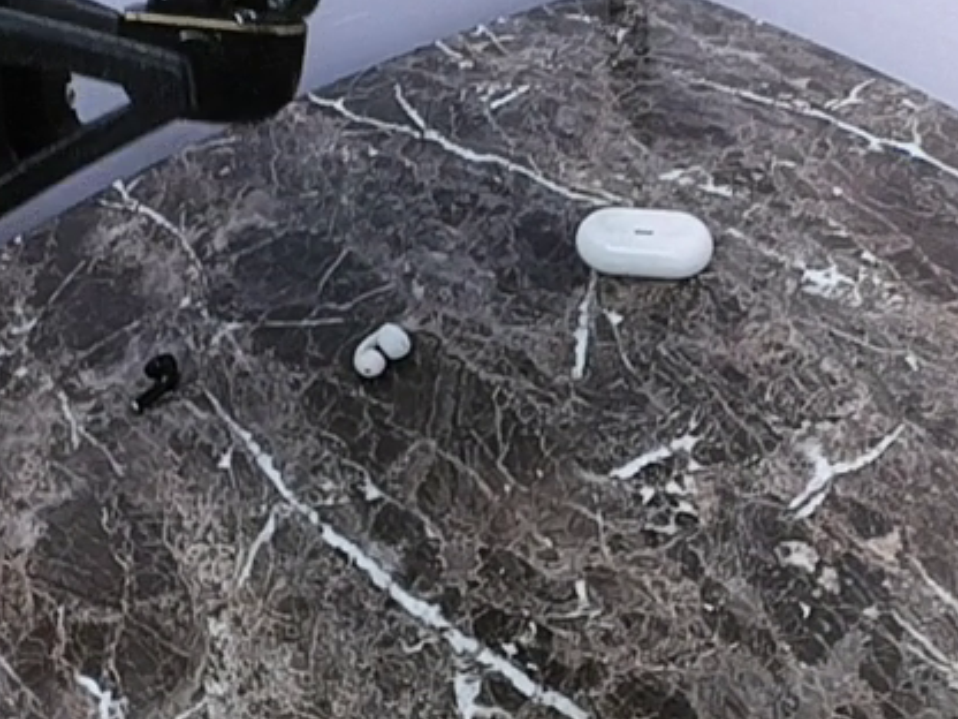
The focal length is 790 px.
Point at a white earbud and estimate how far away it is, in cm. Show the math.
Position in the image: (385, 346)
Edges: (355, 369), (405, 332)
Size in the image = sqrt((405 - 355)^2 + (369 - 332)^2) = 62 px
True size ≈ 2.8 cm
Distance = focal length * true size / size in the image = 790 * 2.8 / 62 = 35.7 cm
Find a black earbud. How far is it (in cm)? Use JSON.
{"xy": [162, 369], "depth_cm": 36.9}
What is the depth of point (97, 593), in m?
0.30
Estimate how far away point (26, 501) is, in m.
0.34
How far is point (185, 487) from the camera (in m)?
0.33
